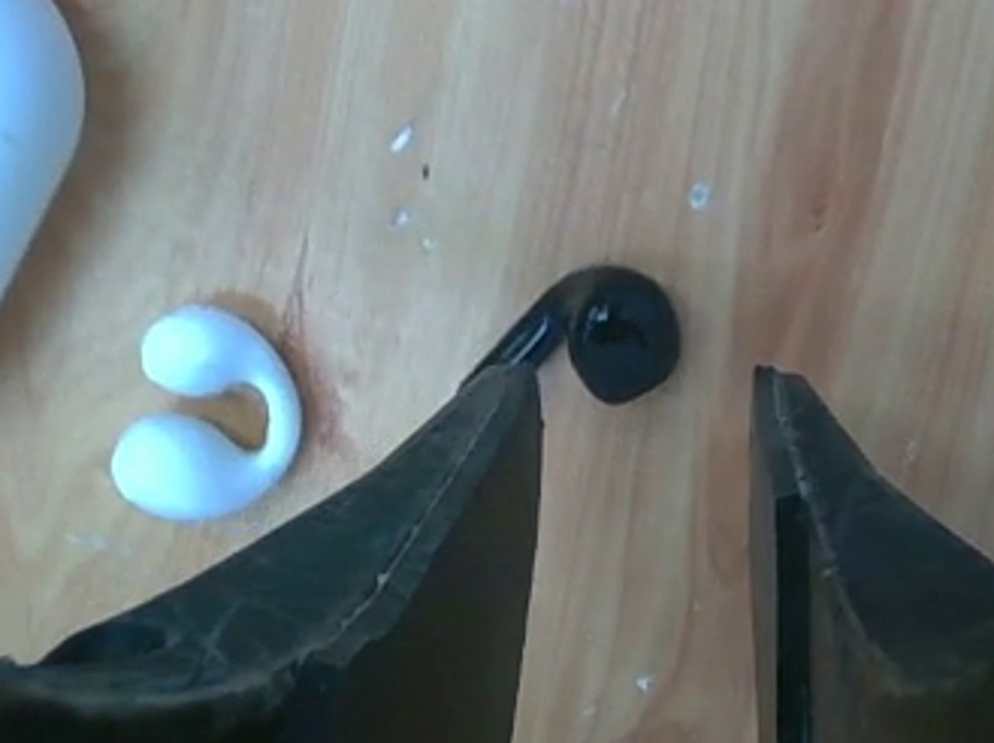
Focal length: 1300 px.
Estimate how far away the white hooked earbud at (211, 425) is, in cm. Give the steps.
Real size ≈ 2.8 cm
Edge pixels: (186, 521), (241, 317)
Apparent size = √((241 - 186)² + (521 - 317)²) = 211 px
Depth = focal length · real size / apparent size = 1300 · 2.8 / 211 = 17.3 cm
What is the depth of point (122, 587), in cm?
18.4
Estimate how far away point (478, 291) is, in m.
0.176
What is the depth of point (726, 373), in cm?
17.5
